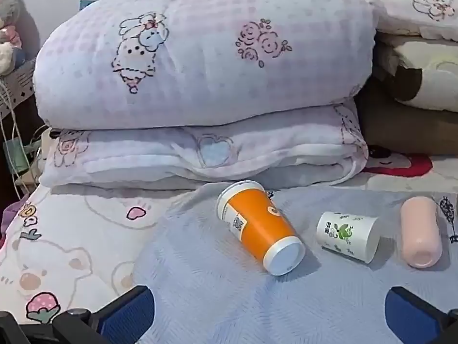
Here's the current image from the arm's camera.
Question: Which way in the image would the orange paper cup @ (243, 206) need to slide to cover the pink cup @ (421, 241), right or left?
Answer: right

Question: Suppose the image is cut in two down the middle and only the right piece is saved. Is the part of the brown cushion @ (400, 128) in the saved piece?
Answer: yes

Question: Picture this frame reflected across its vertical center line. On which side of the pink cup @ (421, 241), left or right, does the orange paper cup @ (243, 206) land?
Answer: right

